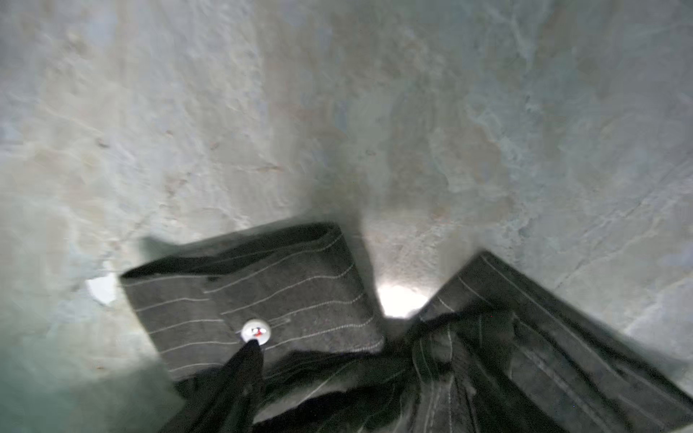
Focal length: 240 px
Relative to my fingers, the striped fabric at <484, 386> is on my right.
